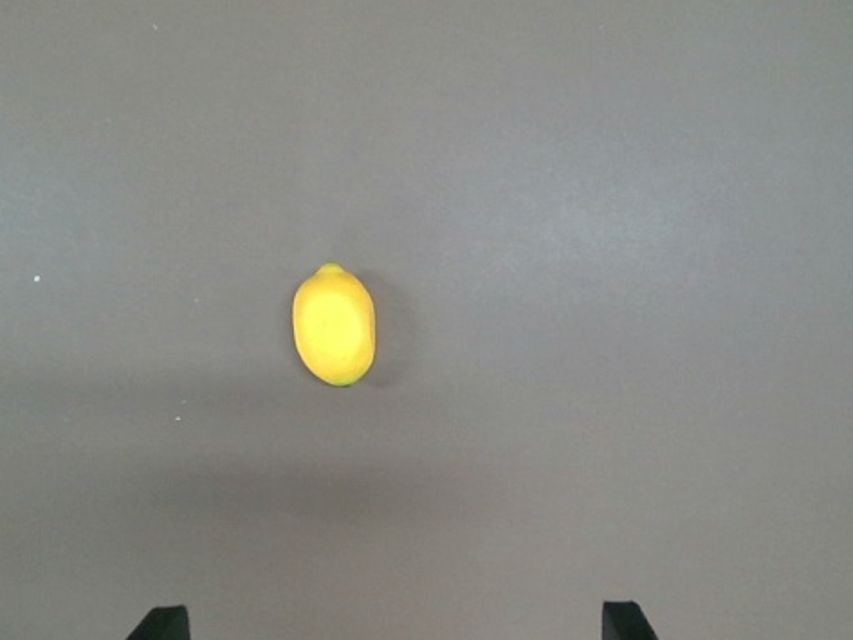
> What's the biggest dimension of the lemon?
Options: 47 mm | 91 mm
91 mm
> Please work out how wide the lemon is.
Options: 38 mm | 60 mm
60 mm
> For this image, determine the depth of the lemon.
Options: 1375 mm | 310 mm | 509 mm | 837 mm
509 mm
